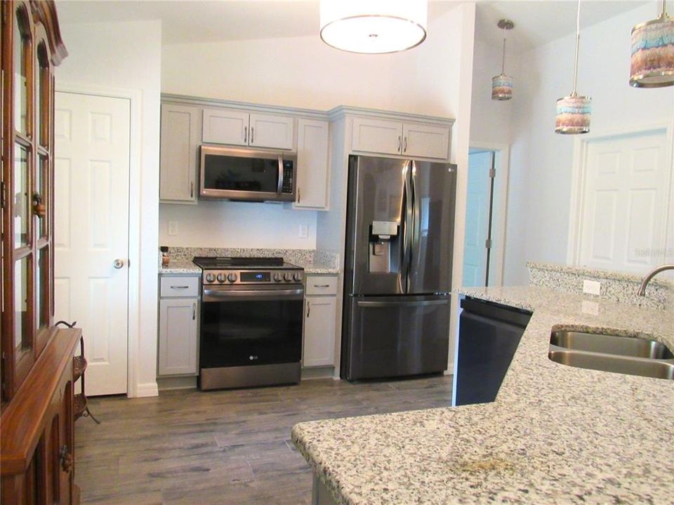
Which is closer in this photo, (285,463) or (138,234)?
(285,463)

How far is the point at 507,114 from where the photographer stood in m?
5.42

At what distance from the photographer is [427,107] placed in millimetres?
4570

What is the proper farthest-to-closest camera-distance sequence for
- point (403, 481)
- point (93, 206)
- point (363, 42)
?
point (93, 206), point (363, 42), point (403, 481)

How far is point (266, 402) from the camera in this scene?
11.7 ft

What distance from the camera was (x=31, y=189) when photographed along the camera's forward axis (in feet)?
5.12

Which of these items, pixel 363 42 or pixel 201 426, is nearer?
pixel 363 42

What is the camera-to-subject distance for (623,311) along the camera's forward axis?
2.42m

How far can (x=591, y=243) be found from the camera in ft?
15.2

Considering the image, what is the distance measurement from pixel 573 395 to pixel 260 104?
3.27m

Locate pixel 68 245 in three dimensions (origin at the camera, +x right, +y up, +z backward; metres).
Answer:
(-1.69, 0.04, -3.33)

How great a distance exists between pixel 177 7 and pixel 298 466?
280 cm

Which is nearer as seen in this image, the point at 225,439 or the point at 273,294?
the point at 225,439

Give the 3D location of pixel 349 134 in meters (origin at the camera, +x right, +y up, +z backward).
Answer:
(0.09, 0.89, -3.98)

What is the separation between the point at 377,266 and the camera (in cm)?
399

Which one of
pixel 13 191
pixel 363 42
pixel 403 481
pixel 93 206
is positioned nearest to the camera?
pixel 403 481

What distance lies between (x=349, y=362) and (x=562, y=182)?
2.61 meters

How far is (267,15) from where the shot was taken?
371 centimetres

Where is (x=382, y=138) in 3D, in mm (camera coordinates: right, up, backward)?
(357, 885, -4093)

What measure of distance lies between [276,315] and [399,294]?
959mm

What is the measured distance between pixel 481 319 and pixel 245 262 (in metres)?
2.02

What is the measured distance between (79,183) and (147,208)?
0.43 m

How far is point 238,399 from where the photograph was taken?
3.58 metres
